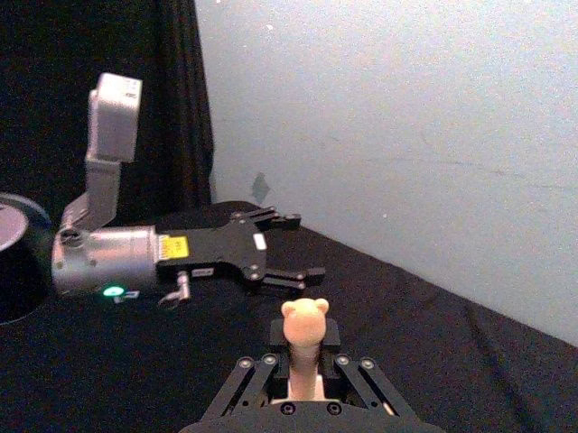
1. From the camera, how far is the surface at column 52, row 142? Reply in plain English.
Maybe 780 mm.
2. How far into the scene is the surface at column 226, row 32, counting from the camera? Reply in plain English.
Looks like 773 mm.
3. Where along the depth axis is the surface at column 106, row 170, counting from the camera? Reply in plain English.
I'd estimate 228 mm.
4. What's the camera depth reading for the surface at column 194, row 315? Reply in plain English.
Maybe 445 mm.
